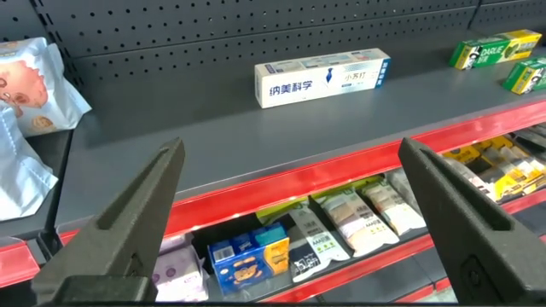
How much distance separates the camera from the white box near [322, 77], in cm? 43.6 cm
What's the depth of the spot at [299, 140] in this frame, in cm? 38.2 cm
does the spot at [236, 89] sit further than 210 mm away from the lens yes
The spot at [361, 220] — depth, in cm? 74.9 cm
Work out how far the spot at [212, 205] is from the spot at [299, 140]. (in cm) 14.5 cm
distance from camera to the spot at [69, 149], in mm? 386 mm
